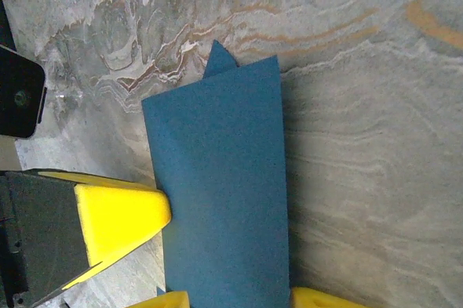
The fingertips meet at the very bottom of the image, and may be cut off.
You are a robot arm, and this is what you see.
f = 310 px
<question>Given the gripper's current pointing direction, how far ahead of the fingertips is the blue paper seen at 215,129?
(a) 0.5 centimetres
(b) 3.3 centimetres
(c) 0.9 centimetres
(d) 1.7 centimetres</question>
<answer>b</answer>
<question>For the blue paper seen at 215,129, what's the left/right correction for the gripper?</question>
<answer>0.8 centimetres left</answer>
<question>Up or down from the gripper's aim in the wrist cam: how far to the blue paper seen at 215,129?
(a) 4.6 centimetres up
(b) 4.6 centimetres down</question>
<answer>a</answer>
